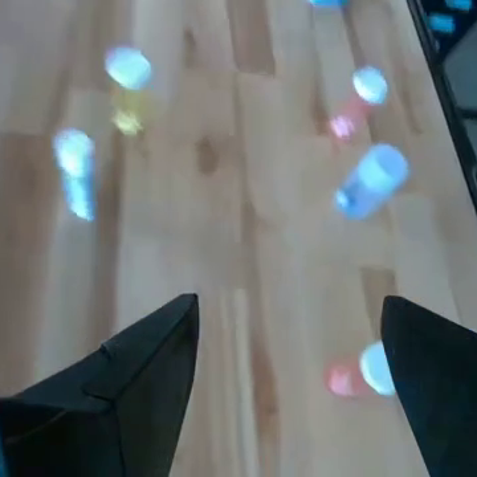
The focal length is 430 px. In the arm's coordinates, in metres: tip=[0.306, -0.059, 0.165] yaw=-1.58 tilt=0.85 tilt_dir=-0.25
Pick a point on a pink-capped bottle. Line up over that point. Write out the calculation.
Pink-capped bottle: at (367, 80)
Going straight down, the gripper lands at: (202, 402)
Gap right in the picture ≈ 0.109 m
Gap up in the picture ≈ 0.236 m
Picture right, in the arm's axes = (cos(yaw), sin(yaw)) = (cos(-1.58), sin(-1.58)) = (-0.009, -1.000)
Picture up, in the arm's axes = (-sin(yaw), cos(yaw)) = (1.000, -0.009)
Move = gap right * picture right + gap up * picture up = 0.109 * (-0.009, -1.000) + 0.236 * (1.000, -0.009) = (0.235, -0.111) m
New position = tip + move = (0.306, -0.059) + (0.235, -0.111) = (0.541, -0.170) m
Distance to move = sqrt(0.235^2 + (-0.111)^2) = 0.260 m
Lined up before moving (within 0.02 m)? 0.260 >= 0.02, so no
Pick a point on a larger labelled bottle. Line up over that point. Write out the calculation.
Larger labelled bottle: at (382, 171)
Going straight down, the gripper lands at: (202, 402)
Gap right in the picture ≈ 0.111 m
Gap up in the picture ≈ 0.150 m
Picture right, in the arm's axes = (cos(yaw), sin(yaw)) = (cos(-1.58), sin(-1.58)) = (-0.009, -1.000)
Picture up, in the arm's axes = (-sin(yaw), cos(yaw)) = (1.000, -0.009)
Move = gap right * picture right + gap up * picture up = 0.111 * (-0.009, -1.000) + 0.150 * (1.000, -0.009) = (0.149, -0.112) m
New position = tip + move = (0.306, -0.059) + (0.149, -0.112) = (0.455, -0.171) m
Distance to move = sqrt(0.149^2 + (-0.112)^2) = 0.186 m
Lined up before moving (within 0.02 m)? 0.186 >= 0.02, so no
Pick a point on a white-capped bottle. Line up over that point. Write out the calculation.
White-capped bottle: at (126, 64)
Going straight down, the gripper lands at: (202, 402)
Gap right in the picture ≈ -0.072 m
Gap up in the picture ≈ 0.202 m
Picture right, in the arm's axes = (cos(yaw), sin(yaw)) = (cos(-1.58), sin(-1.58)) = (-0.009, -1.000)
Picture up, in the arm's axes = (-sin(yaw), cos(yaw)) = (1.000, -0.009)
Move = gap right * picture right + gap up * picture up = -0.072 * (-0.009, -1.000) + 0.202 * (1.000, -0.009) = (0.203, 0.070) m
New position = tip + move = (0.306, -0.059) + (0.203, 0.070) = (0.509, 0.011) m
Distance to move = sqrt(0.203^2 + 0.070^2) = 0.215 m
Lined up before moving (within 0.02 m)? 0.215 >= 0.02, so no
